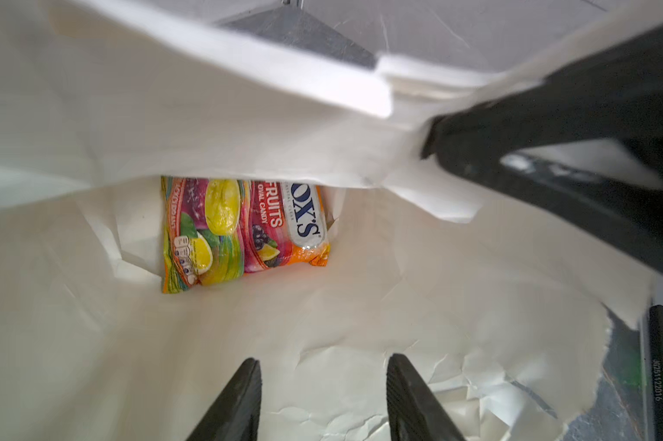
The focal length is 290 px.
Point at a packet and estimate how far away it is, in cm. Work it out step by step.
Pixel: (240, 227)
Edge pixels: (163, 235), (326, 233)
Apparent size = sqrt((326 - 163)^2 + (235 - 233)^2) = 163 px
Actual size ≈ 13.8 cm
Distance = focal length * actual size / apparent size = 290 * 13.8 / 163 = 24.6 cm
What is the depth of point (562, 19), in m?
0.431
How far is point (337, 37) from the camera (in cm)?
56.3
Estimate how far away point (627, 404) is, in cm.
28.0
